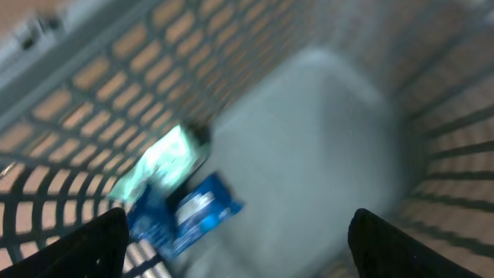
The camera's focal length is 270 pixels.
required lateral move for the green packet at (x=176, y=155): left
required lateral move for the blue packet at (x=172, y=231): left
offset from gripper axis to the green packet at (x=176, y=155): left by 7.2 cm / down by 10.3 cm
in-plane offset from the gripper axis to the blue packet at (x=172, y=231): left by 7.7 cm / down by 18.4 cm
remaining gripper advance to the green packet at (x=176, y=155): 20.9 cm
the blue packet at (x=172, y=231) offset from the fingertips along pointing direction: 16.7 cm
